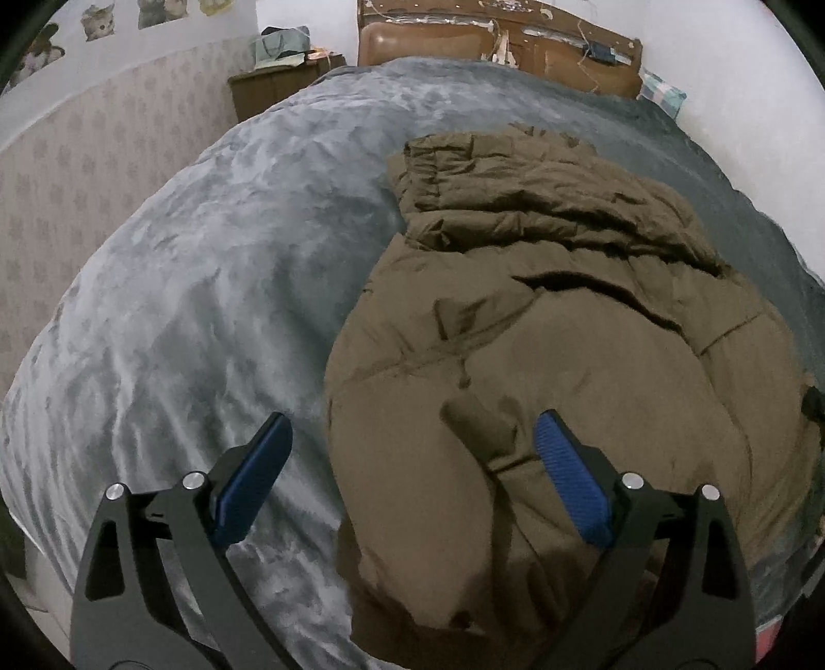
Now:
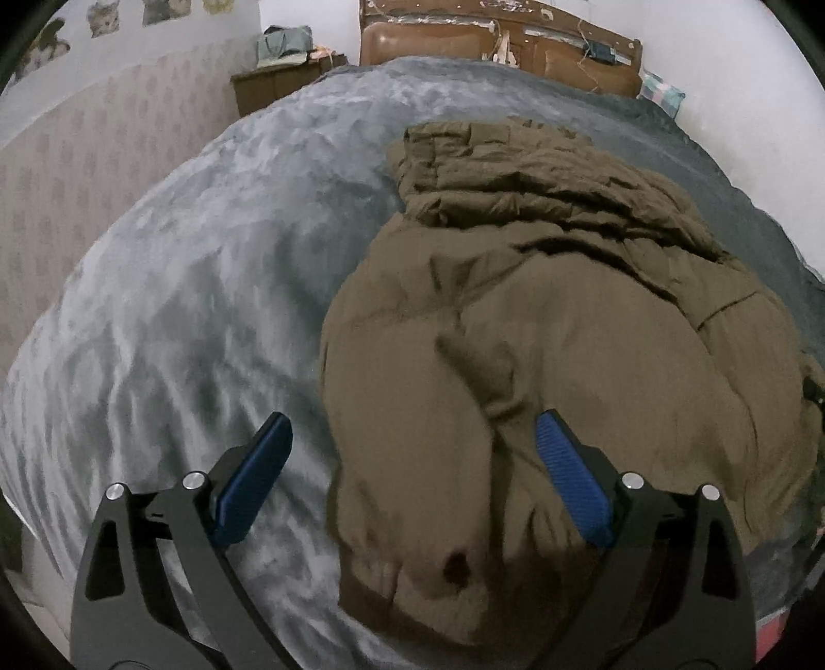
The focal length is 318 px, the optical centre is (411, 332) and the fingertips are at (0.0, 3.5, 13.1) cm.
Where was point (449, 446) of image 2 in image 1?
[452, 502]
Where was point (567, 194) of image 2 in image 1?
[572, 212]
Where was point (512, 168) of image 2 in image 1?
[516, 185]
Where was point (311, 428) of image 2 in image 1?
[317, 470]
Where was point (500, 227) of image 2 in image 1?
[504, 248]
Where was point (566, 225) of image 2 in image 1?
[571, 245]
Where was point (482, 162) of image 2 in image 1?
[486, 179]
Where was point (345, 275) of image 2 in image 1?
[347, 308]
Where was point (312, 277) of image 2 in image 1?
[313, 305]
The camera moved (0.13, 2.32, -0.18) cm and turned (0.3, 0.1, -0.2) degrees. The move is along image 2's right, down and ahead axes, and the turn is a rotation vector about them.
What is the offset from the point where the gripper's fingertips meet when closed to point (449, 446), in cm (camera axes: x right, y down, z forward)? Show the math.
Same point in image 1: (452, 502)
Lens distortion: too large to triangulate
Estimated depth ≈ 10.6 cm
Right of the camera ≈ 1.4 cm
Down from the camera ≈ 4.0 cm
From the fingertips = (right, down, depth) − fingertips = (1.4, 4.0, 10.6) − (0.0, 3.5, 13.1) = (1.4, 0.5, -2.5) cm
Would the fingertips close on that exact spot? maybe
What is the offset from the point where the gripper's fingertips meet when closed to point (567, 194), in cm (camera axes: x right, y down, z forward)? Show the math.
Same point in image 1: (572, 212)
Lens distortion: too large to triangulate
Estimated depth ≈ 26.4 cm
Right of the camera ≈ 15.4 cm
Down from the camera ≈ -13.6 cm
From the fingertips = (right, down, depth) − fingertips = (15.4, -13.6, 26.4) − (0.0, 3.5, 13.1) = (15.4, -17.1, 13.3) cm
Would the fingertips close on that exact spot? no
